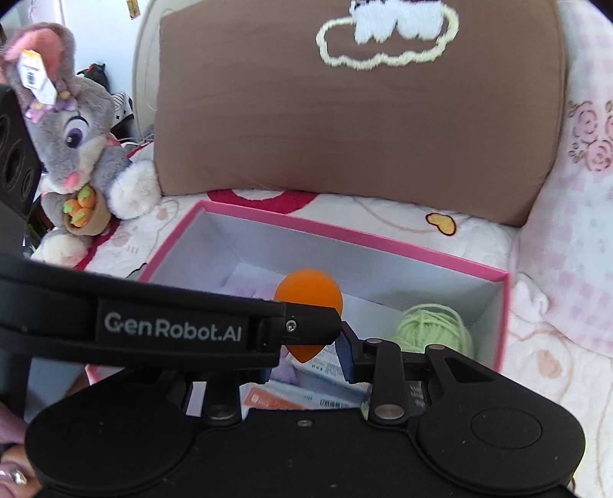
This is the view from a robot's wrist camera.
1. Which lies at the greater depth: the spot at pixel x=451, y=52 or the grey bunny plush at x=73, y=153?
grey bunny plush at x=73, y=153
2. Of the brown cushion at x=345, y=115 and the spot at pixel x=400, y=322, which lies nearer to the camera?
spot at pixel x=400, y=322
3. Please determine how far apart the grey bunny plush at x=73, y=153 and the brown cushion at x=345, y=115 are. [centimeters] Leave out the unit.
39.8
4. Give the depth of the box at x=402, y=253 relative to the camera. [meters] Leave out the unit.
0.198
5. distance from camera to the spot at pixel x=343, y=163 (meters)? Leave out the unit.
0.312
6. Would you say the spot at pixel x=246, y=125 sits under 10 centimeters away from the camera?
No
